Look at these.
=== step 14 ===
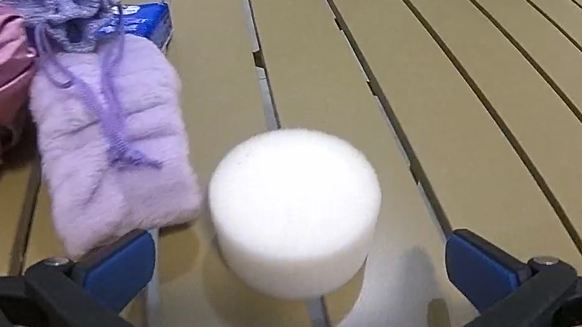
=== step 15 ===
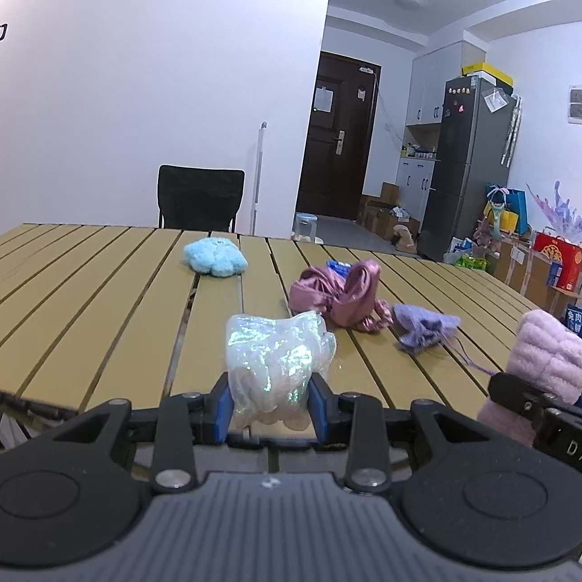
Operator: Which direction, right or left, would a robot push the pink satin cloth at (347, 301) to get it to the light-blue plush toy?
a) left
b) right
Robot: a
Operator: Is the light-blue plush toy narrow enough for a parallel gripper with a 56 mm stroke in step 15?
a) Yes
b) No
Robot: b
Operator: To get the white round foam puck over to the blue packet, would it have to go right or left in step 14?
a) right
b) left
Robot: b
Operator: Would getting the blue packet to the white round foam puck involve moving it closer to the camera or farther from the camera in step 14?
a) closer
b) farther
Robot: a
